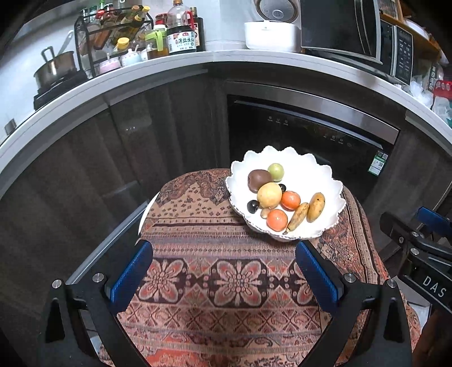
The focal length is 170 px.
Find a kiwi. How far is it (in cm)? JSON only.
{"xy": [258, 179], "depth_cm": 40.9}
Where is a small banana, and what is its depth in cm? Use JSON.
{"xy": [298, 216], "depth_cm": 34.2}
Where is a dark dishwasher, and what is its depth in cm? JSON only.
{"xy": [310, 126], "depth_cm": 46.6}
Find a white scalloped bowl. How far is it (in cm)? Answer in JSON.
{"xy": [319, 175], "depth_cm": 41.8}
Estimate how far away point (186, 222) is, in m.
0.40
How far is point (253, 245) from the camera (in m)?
0.35
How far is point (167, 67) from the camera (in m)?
0.35
